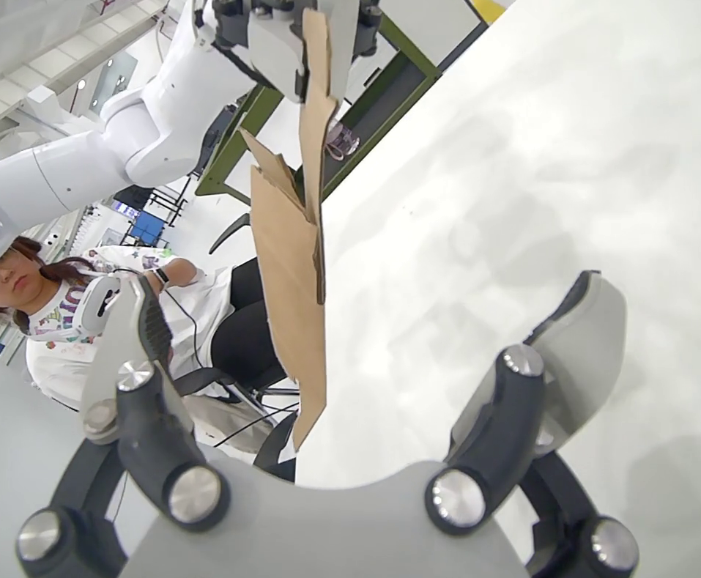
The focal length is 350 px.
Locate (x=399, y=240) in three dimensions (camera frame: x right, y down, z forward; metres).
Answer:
(0.063, -0.066, 0.455)

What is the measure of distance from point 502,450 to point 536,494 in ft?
0.085

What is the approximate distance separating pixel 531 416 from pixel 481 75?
49.6 centimetres

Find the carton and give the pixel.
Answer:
(294,292)

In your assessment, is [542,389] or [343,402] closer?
[542,389]

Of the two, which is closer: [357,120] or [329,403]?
[329,403]

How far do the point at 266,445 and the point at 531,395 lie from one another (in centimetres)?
104.2

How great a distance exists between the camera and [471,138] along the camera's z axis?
0.409 meters

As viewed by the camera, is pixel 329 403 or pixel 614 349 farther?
pixel 329 403

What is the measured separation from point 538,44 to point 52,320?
3.701 ft

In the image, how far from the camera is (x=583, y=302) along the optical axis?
0.083 m

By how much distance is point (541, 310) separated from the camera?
281 mm

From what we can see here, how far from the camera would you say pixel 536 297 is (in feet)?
0.942

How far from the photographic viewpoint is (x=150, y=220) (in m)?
4.690

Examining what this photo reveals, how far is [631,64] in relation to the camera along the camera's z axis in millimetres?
278

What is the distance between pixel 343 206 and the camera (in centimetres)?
62.1

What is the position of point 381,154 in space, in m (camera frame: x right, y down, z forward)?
(0.051, -0.230, 0.572)

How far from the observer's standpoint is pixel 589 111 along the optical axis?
29.8cm
